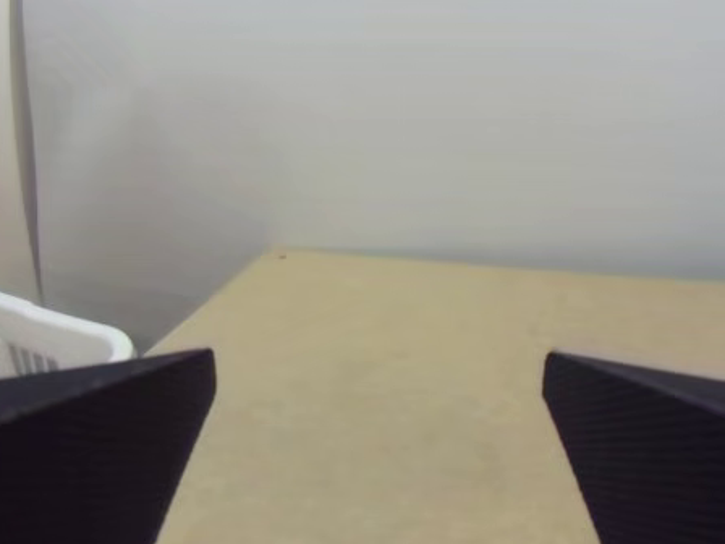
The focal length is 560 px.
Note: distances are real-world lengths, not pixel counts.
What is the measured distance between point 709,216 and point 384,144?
0.36 metres

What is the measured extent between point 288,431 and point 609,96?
0.43 meters

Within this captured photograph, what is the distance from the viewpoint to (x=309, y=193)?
593 mm

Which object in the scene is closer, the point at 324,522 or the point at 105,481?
the point at 105,481

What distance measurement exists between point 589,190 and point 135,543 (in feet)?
1.78

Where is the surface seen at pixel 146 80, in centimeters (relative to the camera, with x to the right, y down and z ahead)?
(-25.1, -21.6, 58.3)

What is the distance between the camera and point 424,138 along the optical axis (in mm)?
547

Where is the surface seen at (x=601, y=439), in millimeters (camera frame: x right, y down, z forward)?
(40, 29, 85)

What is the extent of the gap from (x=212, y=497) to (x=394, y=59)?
17.20 inches

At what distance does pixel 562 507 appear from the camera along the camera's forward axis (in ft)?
0.73

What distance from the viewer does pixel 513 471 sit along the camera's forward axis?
246mm

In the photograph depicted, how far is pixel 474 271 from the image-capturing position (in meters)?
0.46

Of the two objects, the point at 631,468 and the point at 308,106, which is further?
the point at 308,106

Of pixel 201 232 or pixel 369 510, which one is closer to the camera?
pixel 369 510

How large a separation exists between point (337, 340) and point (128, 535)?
286 mm

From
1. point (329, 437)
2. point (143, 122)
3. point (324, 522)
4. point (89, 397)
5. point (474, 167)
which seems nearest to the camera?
point (89, 397)

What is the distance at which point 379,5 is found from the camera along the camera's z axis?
502mm

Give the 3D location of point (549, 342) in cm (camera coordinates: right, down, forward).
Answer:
(12.1, 4.7, 34.9)

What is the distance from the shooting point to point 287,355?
1.124 ft

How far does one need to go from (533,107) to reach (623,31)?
0.12 meters

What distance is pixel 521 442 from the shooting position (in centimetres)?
26.5

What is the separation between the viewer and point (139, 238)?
26.11 inches

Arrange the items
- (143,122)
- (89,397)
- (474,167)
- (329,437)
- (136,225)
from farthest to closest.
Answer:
(136,225), (143,122), (474,167), (329,437), (89,397)
